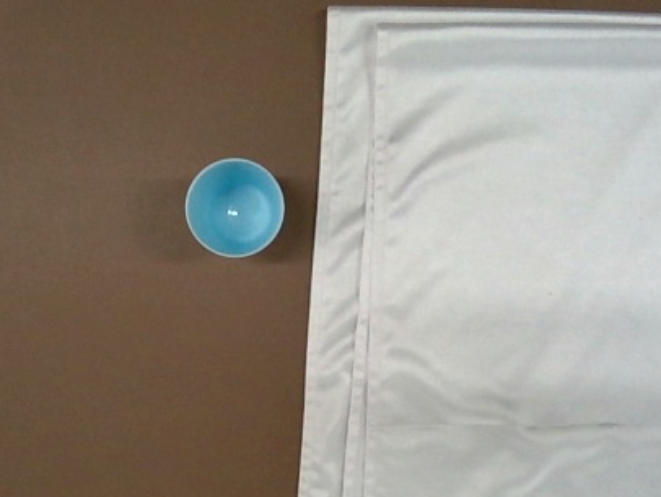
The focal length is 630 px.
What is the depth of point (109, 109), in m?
0.565
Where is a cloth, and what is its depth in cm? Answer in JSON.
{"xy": [541, 320], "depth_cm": 56.5}
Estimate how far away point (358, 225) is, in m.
0.564
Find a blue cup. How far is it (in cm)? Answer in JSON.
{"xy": [233, 201], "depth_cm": 55.9}
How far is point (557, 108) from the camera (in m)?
0.547
